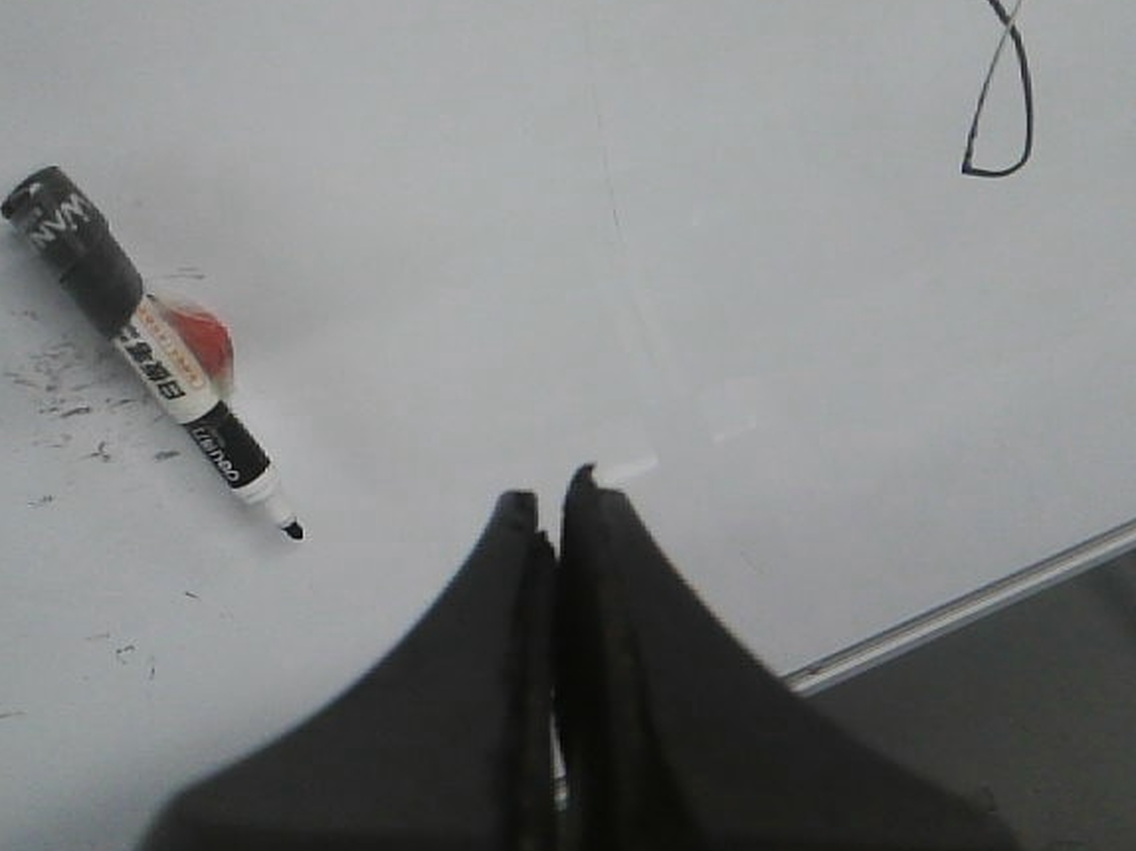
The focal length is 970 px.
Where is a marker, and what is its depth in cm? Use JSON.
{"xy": [44, 206], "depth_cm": 26.2}
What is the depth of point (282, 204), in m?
0.309
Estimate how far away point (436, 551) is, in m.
0.375
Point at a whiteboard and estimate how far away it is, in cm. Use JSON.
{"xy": [533, 194], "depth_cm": 33.5}
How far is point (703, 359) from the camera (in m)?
0.381
